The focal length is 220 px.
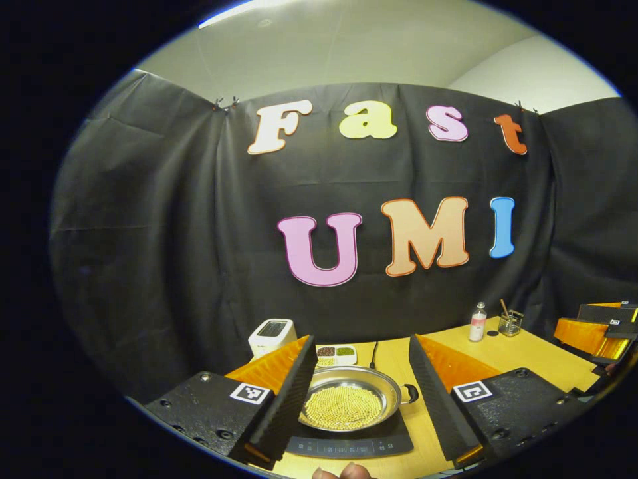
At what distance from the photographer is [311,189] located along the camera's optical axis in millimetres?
770

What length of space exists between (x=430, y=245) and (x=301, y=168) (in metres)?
0.585

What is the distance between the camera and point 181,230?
712 millimetres

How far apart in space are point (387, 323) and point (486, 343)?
42.1cm

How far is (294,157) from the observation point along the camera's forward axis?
0.784m

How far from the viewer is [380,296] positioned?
0.737m

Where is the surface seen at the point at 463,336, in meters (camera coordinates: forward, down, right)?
(0.625, 0.452, 0.561)

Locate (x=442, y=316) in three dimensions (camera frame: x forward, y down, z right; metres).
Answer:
(0.698, 0.358, 0.487)

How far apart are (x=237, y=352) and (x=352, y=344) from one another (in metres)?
0.529

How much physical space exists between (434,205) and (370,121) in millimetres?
468

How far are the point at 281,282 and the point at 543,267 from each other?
1233mm

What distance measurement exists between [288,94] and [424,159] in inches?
29.00

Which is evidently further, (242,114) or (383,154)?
(242,114)

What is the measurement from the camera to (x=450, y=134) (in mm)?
659

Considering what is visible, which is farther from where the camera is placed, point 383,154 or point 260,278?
point 260,278

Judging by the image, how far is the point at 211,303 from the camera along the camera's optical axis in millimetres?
773

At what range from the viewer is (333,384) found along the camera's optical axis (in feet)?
1.422

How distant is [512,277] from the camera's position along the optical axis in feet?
2.041

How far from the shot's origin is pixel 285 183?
790 millimetres

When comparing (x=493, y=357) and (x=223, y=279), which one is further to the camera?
(x=223, y=279)

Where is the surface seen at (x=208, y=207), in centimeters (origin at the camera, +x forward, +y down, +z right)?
(83.7, -15.5, -49.3)
